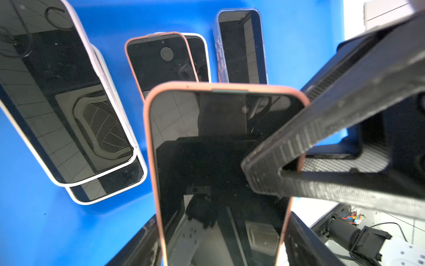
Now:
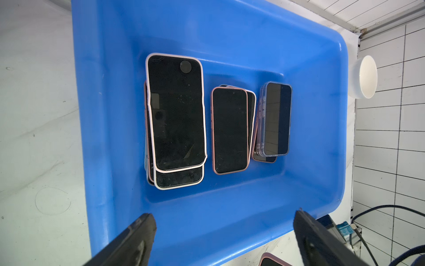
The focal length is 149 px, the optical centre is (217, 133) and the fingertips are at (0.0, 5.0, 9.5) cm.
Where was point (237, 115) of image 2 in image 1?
[179, 75]
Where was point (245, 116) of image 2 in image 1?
[192, 74]
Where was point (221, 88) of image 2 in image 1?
[139, 42]
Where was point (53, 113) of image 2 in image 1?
out of view
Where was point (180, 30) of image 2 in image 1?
out of view
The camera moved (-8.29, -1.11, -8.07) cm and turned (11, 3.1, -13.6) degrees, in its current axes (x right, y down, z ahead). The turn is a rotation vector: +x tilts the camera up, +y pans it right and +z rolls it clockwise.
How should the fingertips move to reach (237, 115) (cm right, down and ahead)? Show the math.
Match in image 1: (179, 75)
Lens distortion: small
Corrected for the turn = (179, 75) rotated by (-11, -3.1, 13.6) degrees = (184, 98)
Shift in x = 184 − 237 = -53 px
Pixels from centre = 184 − 217 = -33 px
Depth = (focal length × move right − pixels from centre × move ahead) ÷ shift = (149 × (-8.29) − (-33) × (-8.07)) ÷ (-53) = (-1235.21 − 266.31) ÷ (-53) = -1501.52 ÷ (-53) = 28.3 cm
Right of the camera ≈ 3.8 cm
Down from the camera ≈ -3.2 cm
Offset = (right, down, depth) − fingertips = (3.8, -3.2, 28.3) − (0.0, 5.0, 9.5) = (3.8, -8.2, 18.8) cm
Is that point where the fingertips would close? no
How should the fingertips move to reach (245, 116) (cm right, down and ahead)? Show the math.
Match in image 1: (192, 74)
Lens distortion: small
Corrected for the turn = (192, 74) rotated by (-11, -3.1, 13.6) degrees = (196, 100)
Shift in x = 196 − 245 = -49 px
Pixels from centre = 196 − 217 = -21 px
Depth = (focal length × move right − pixels from centre × move ahead) ÷ shift = (149 × (-8.29) − (-21) × (-8.07)) ÷ (-49) = (-1235.21 − 169.47) ÷ (-49) = -1404.68 ÷ (-49) = 28.7 cm
Right of the camera ≈ 5.3 cm
Down from the camera ≈ -3.0 cm
Offset = (right, down, depth) − fingertips = (5.3, -3.0, 28.7) − (0.0, 5.0, 9.5) = (5.3, -8.0, 19.2) cm
Is that point where the fingertips would close? no
